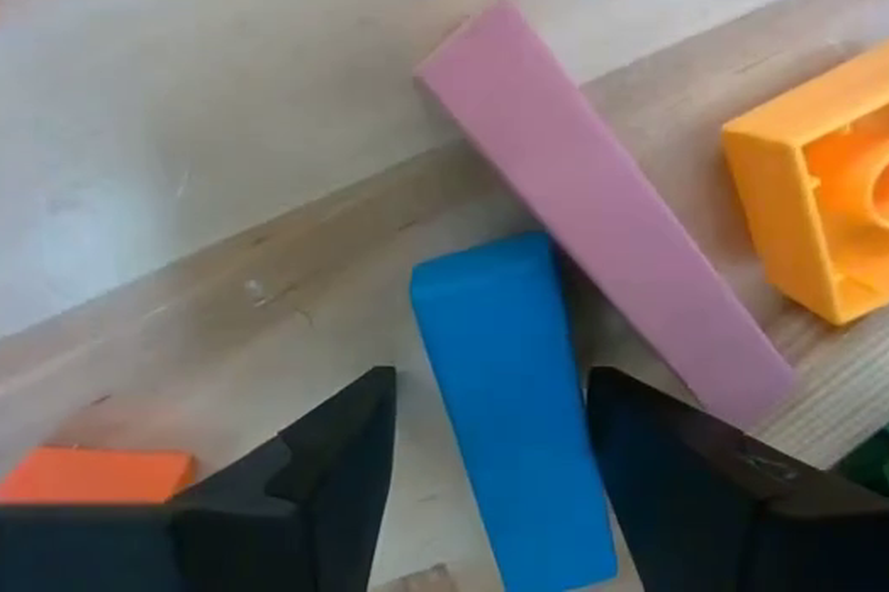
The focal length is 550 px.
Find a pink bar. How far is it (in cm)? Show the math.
Position in the image: (601, 236)
Opposite edges: (569, 255), (651, 187)
Apparent span = √((651 - 569)² + (255 - 187)²) = 107 px
True span ≈ 1.6 cm
Depth = focal length × true span / apparent span = 550 × 1.6 / 107 = 8.2 cm
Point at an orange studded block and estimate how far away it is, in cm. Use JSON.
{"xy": [864, 143], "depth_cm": 7.8}
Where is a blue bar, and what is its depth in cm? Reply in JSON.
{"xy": [511, 407], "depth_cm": 9.7}
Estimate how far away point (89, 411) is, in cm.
11.1
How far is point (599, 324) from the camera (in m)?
0.108
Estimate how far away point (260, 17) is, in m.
0.085
